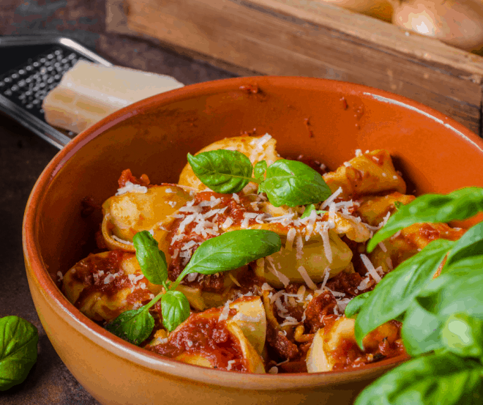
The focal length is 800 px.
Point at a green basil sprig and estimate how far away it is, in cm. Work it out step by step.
Position in the image: (199, 263)
Edge pixels: (105, 327), (269, 231)
Apparent span = sqrt((269 - 105)**2 + (327 - 231)**2) = 190 px
Real span ~ 6.5 cm
Depth = focal length * real span / apparent span = 800 * 6.5 / 190 = 27.4 cm
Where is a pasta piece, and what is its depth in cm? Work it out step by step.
Position in the image: (215, 341)
Edge pixels: (145, 347), (259, 341)
Apparent span = sqrt((259 - 145)**2 + (347 - 341)**2) = 114 px
Real span ~ 3.8 cm
Depth = focal length * real span / apparent span = 800 * 3.8 / 114 = 26.7 cm
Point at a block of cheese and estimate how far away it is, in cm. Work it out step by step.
Position in the image: (99, 93)
Edge pixels: (43, 108), (173, 78)
Apparent span = sqrt((173 - 43)**2 + (108 - 78)**2) = 133 px
Real span ~ 7.9 cm
Depth = focal length * real span / apparent span = 800 * 7.9 / 133 = 47.5 cm
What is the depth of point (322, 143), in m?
0.365
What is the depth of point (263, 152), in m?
0.339
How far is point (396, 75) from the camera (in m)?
0.469
